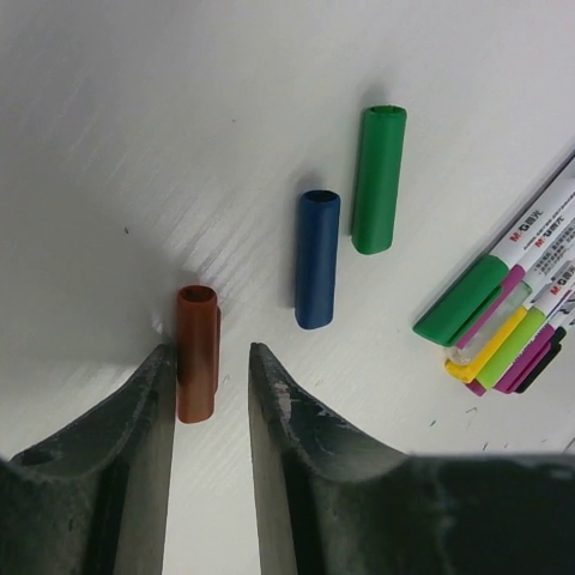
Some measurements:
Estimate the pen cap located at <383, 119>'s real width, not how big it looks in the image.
0.012m
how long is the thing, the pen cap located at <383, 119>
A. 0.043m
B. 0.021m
A
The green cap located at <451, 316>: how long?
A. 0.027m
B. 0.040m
B
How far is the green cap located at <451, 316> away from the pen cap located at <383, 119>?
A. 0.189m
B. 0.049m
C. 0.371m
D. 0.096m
D
